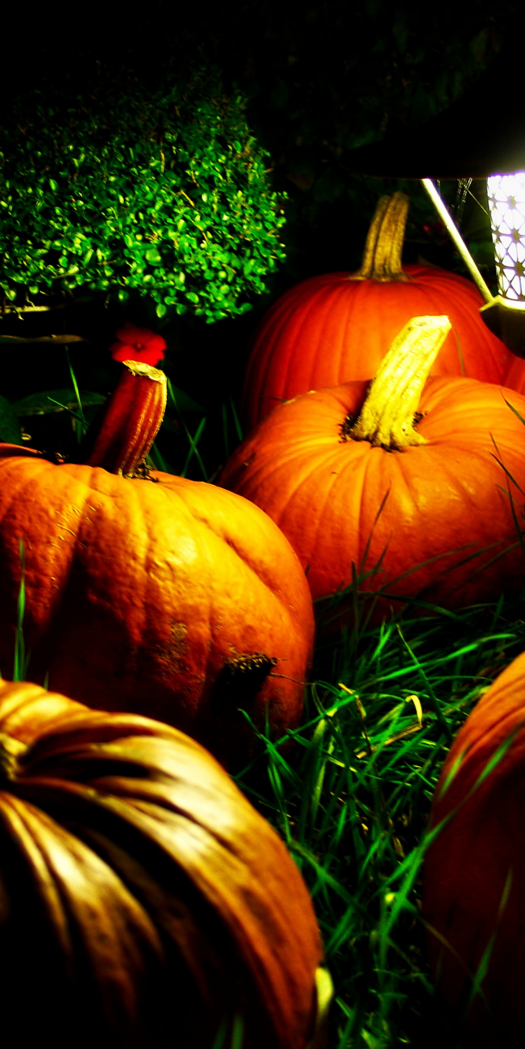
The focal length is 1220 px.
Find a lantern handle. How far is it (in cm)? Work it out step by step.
Pixel: (457, 238)
Opposite edges: (424, 178), (490, 301)
Size in the image = sqrt((490 - 424)^2 + (301 - 178)^2) = 140 px
Physical size: about 13.3 cm
Depth = focal length * physical size / size in the image = 1220 * 13.3 / 140 = 115.9 cm
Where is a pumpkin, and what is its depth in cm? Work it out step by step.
Pixel: (364, 323)
Opposite edges: (249, 359), (476, 290)
Size in the image = sqrt((476 - 249)^2 + (359 - 290)^2) = 237 px
Physical size: about 29.1 cm
Depth = focal length * physical size / size in the image = 1220 * 29.1 / 237 = 149.8 cm
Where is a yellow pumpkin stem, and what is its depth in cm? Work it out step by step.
Pixel: (400, 386)
Opposite edges: (374, 444), (431, 317)
Size in the image = sqrt((431 - 374)^2 + (444 - 317)^2) = 139 px
Physical size: about 13.9 cm
Depth = focal length * physical size / size in the image = 1220 * 13.9 / 139 = 122.0 cm
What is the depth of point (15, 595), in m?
0.957
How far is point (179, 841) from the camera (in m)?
0.717
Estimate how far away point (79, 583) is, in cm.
95.9
